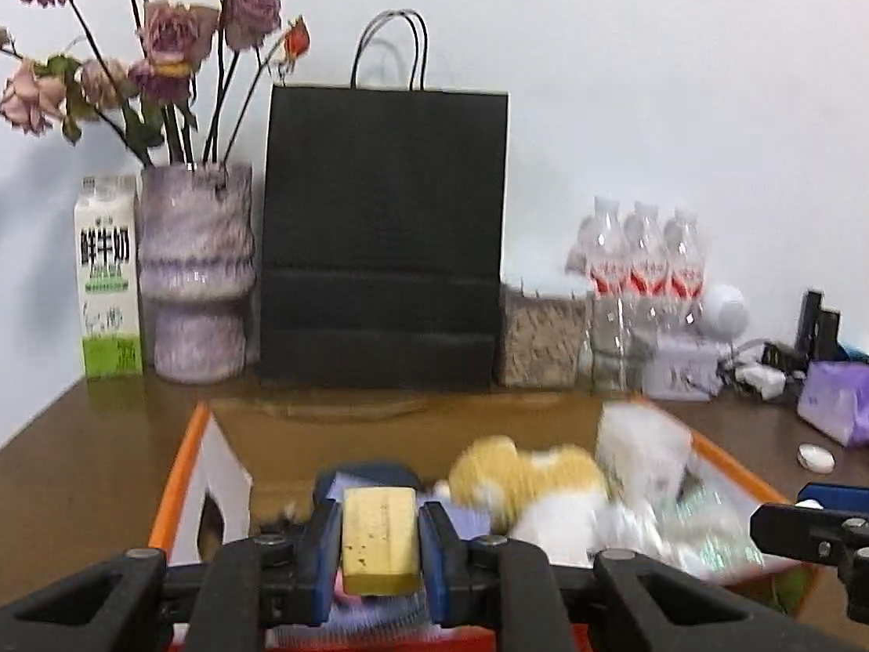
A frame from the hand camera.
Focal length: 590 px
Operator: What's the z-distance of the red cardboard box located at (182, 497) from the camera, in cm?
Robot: 28.1 cm from the camera.
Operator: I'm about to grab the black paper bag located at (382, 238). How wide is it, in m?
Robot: Somewhere near 0.258 m.
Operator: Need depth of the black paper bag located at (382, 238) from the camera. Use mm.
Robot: About 614 mm.
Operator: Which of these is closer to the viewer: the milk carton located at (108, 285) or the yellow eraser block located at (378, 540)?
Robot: The yellow eraser block, it seems.
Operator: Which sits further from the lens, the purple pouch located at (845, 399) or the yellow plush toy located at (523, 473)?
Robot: I'd go with the purple pouch.
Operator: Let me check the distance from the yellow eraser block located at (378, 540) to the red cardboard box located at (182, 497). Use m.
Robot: Roughly 0.180 m.
